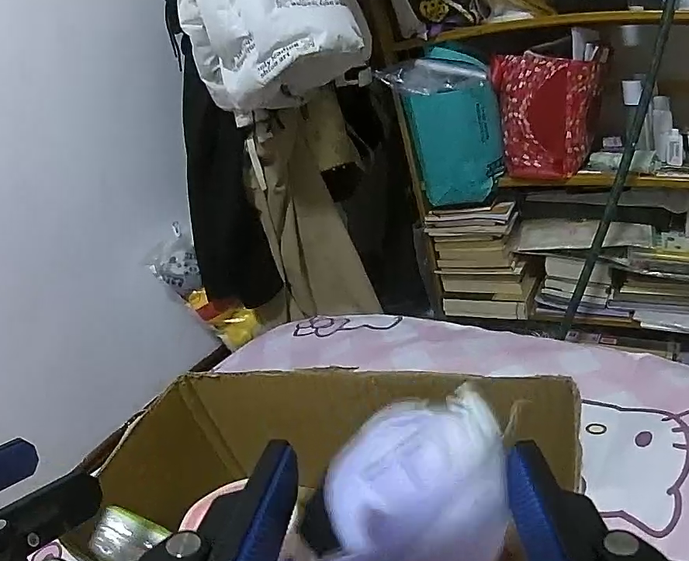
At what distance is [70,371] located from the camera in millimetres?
1045

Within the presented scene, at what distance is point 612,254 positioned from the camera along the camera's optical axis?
0.894 meters

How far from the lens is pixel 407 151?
1.010 metres

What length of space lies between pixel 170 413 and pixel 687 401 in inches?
14.75

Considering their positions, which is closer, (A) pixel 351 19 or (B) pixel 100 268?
(A) pixel 351 19

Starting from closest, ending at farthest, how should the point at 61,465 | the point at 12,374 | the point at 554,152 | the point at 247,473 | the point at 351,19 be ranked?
the point at 247,473
the point at 351,19
the point at 554,152
the point at 12,374
the point at 61,465

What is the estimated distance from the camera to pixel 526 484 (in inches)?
3.41

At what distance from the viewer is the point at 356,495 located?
89 millimetres

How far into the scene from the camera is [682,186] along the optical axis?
2.380 ft

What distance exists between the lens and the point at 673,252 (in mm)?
810

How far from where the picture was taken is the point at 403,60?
944 millimetres

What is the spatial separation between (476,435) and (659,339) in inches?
40.49

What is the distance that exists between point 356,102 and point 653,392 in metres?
0.989

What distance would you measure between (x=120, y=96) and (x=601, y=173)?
113.0 cm

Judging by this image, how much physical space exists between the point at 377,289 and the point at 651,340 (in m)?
0.658

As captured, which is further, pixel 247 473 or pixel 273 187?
pixel 273 187

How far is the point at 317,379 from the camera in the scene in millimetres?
258

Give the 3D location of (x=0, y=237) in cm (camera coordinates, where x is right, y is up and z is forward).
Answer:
(-80.0, 12.1, 89.8)

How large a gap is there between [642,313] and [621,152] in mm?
350

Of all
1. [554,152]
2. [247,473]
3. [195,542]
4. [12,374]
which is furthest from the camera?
[12,374]

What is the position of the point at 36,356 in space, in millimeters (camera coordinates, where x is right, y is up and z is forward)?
(-752, -159, 978)

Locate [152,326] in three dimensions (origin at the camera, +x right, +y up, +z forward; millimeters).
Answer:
(-516, -113, 1208)

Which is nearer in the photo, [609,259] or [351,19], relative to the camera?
[351,19]
